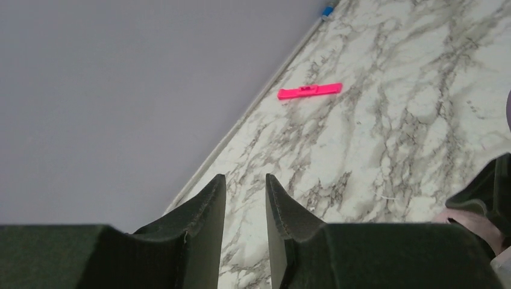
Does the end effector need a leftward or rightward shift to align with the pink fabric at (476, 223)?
right
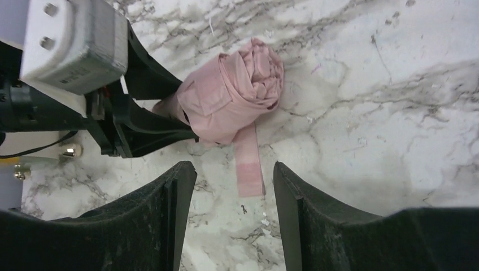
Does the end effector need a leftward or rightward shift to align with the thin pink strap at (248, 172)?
right
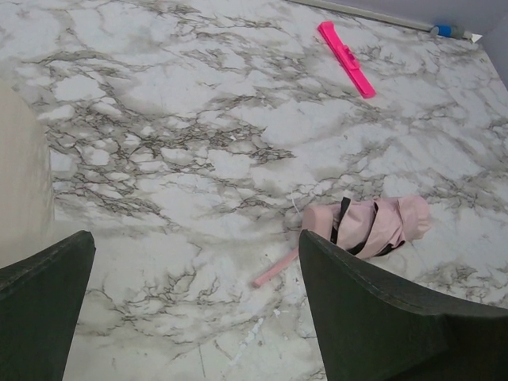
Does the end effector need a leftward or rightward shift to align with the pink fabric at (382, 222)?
right
